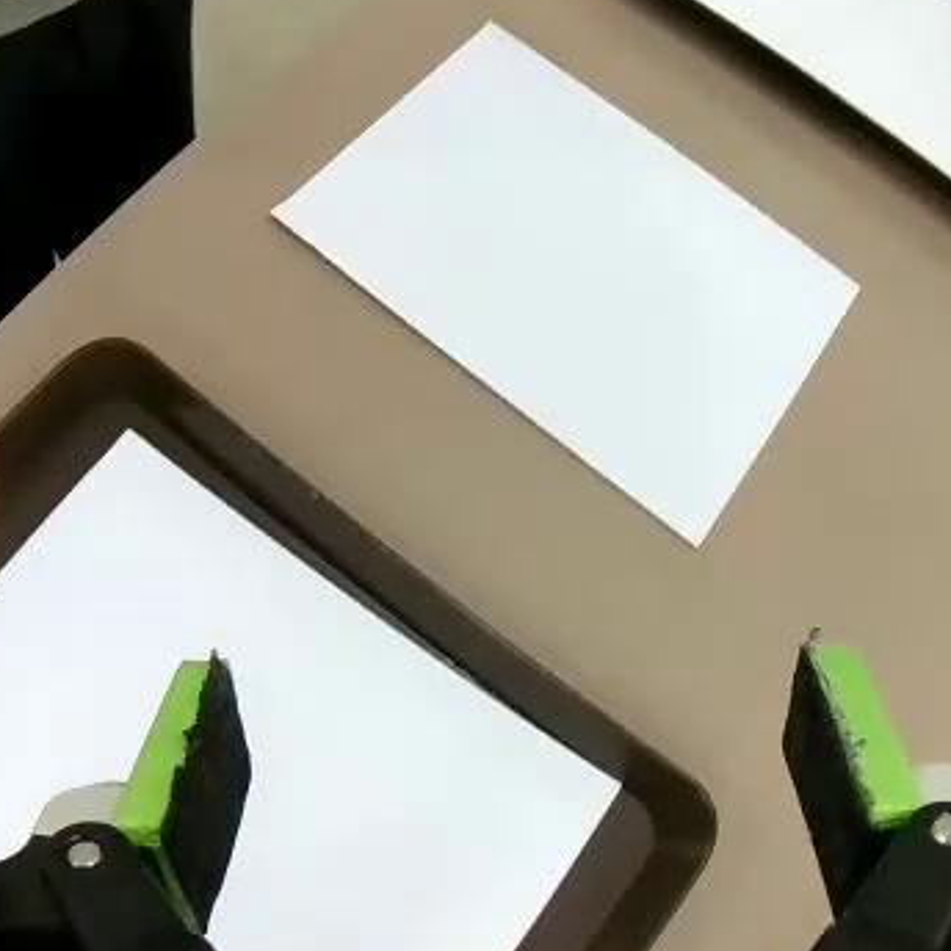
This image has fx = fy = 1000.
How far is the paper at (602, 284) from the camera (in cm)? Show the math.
True size ~ 29.3 cm
Edge pixels: (381, 118), (779, 417)
Apparent size = sqrt((779 - 381)**2 + (417 - 118)**2) = 498 px
Distance from the camera = focal length * true size / apparent size = 1000 * 29.3 / 498 = 58.8 cm
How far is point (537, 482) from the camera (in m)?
0.511
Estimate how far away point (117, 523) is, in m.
0.456
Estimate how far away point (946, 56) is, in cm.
70.9
